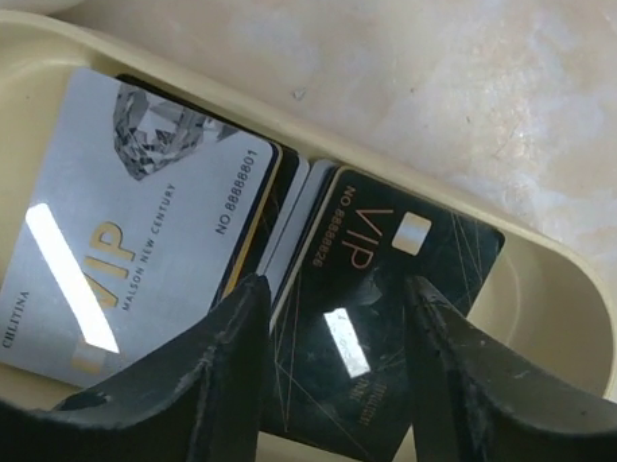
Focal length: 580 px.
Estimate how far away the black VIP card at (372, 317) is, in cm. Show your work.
Actual size ~ 8.4 cm
Edge pixels: (319, 447), (421, 199)
Size in the image = sqrt((421 - 319)**2 + (447 - 199)**2) = 268 px
Distance from the camera = focal length * actual size / size in the image = 580 * 8.4 / 268 = 18.2 cm
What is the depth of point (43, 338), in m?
0.161
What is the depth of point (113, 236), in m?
0.155
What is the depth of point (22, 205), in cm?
16.3
